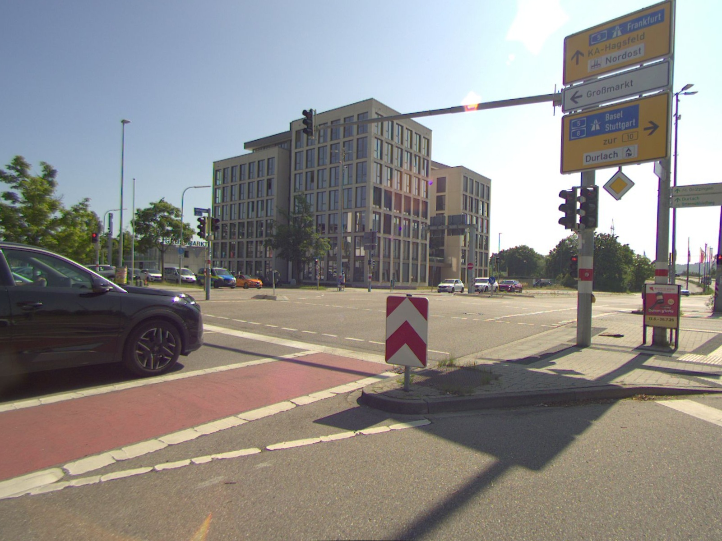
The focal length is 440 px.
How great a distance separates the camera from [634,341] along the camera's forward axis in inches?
366

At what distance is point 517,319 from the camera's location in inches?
518

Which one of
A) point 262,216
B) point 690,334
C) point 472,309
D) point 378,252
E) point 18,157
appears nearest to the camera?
point 690,334

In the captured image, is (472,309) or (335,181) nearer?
(472,309)

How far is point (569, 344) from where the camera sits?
879 cm

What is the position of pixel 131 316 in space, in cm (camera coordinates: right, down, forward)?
(-291, 56, 569)

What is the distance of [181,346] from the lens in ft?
20.6

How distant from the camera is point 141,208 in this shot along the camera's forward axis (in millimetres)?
41736

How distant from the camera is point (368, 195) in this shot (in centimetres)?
6482

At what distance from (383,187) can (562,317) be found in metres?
55.7

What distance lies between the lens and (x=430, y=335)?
4.93 metres

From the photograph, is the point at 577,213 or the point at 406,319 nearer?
the point at 406,319

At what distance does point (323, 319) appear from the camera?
12030 millimetres

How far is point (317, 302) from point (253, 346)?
9.77 meters

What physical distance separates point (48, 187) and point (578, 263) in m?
25.2

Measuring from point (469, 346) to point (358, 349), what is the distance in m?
2.22

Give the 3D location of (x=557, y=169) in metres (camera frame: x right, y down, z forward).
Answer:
(4.22, -2.08, 9.47)

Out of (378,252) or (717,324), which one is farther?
(378,252)

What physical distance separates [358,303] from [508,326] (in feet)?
24.3

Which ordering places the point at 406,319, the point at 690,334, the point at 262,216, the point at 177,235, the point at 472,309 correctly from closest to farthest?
the point at 406,319
the point at 690,334
the point at 472,309
the point at 177,235
the point at 262,216

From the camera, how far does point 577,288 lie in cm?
930

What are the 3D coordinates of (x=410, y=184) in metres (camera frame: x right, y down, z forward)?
(8.22, -13.74, 73.43)

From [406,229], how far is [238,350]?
66.6m
